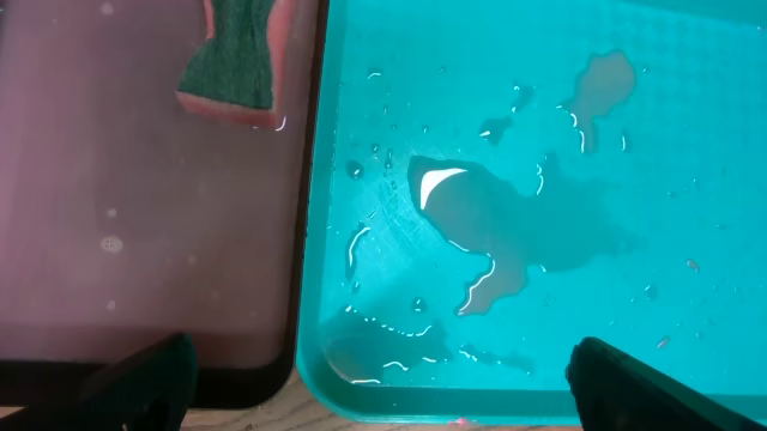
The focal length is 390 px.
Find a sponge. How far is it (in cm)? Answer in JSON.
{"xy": [233, 79], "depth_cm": 20.4}
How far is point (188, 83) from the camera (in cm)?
20.1
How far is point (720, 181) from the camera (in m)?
0.279
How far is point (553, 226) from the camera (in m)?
0.255
